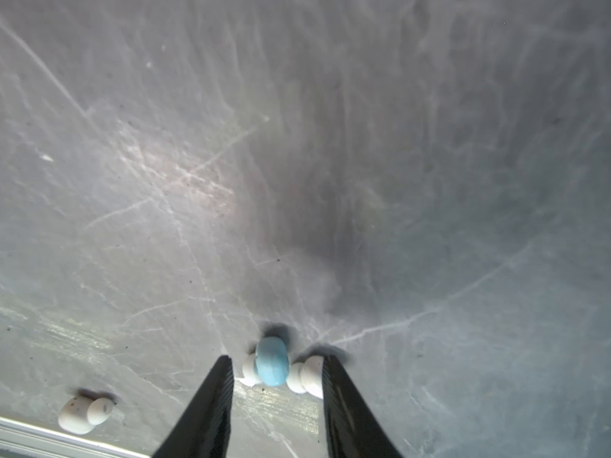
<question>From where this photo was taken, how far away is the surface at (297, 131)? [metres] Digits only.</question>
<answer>0.073</answer>
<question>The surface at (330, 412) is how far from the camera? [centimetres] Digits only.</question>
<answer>8.5</answer>
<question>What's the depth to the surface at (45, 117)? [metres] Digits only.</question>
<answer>0.067</answer>
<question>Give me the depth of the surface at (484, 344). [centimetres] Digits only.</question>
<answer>12.4</answer>
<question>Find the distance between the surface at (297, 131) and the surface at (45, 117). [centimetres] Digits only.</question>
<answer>7.4</answer>
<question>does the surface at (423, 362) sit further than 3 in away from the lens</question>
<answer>yep</answer>
